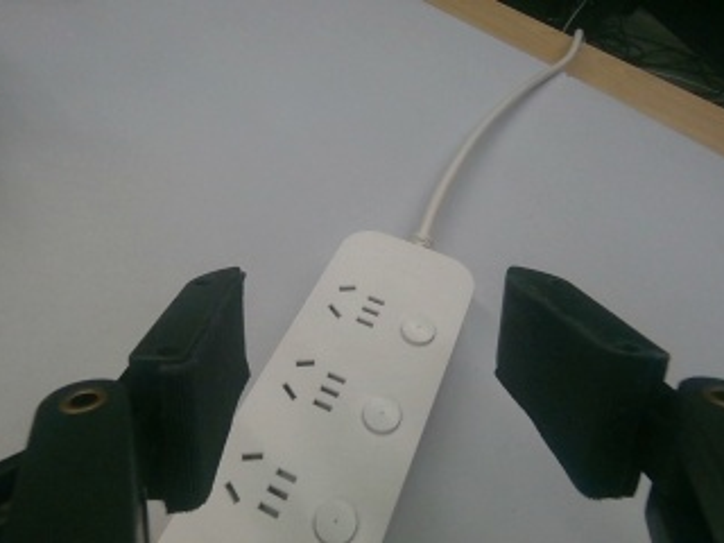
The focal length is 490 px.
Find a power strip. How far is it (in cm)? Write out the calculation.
Location: (335, 408)
Edges: (263, 373), (410, 462)
Apparent size = √((410 − 263)² + (462 − 373)²) = 172 px
Physical size ≈ 6.6 cm
Depth = focal length × physical size / apparent size = 490 × 6.6 / 172 = 18.8 cm
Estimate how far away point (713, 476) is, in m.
0.053
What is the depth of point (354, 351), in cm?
20.5
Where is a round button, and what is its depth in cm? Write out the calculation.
Location: (335, 516)
Edges: (315, 521), (356, 521)
Apparent size = 356 − 315 = 41 px
Physical size ≈ 1.4 cm
Depth = focal length × physical size / apparent size = 490 × 1.4 / 41 = 16.7 cm
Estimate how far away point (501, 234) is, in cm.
29.0
